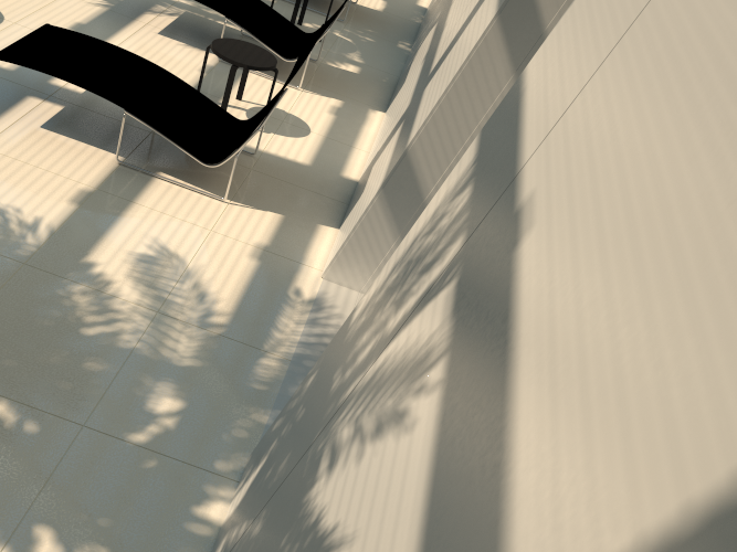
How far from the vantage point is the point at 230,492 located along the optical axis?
4.47 m

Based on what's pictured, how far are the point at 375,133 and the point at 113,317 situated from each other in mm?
4209

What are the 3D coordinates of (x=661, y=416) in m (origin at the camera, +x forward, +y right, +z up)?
(1.26, 0.38, -0.18)

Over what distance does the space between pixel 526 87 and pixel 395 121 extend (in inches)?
176

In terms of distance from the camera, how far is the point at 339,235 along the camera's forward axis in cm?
684

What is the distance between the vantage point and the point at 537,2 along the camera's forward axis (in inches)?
217

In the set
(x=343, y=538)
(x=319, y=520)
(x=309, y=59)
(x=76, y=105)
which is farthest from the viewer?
(x=309, y=59)

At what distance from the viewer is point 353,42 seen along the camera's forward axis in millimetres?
11060

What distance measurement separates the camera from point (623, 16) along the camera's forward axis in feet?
8.99

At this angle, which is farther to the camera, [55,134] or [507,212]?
[55,134]

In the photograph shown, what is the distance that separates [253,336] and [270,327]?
168mm

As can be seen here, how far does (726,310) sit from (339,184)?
260 inches

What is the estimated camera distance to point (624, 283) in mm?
1634

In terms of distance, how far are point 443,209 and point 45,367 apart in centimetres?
236

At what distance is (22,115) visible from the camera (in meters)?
7.06

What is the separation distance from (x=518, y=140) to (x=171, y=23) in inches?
289

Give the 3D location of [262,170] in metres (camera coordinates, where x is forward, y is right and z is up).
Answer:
(7.57, -0.83, 0.81)

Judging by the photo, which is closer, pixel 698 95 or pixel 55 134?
pixel 698 95

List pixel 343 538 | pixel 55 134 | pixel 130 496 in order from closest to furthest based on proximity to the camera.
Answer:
pixel 343 538 → pixel 130 496 → pixel 55 134

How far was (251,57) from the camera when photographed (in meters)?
8.05

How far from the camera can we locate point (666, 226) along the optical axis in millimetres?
1616

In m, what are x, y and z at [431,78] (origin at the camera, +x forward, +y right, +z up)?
(7.01, 0.43, 1.36)

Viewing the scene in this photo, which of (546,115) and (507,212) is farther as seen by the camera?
(546,115)
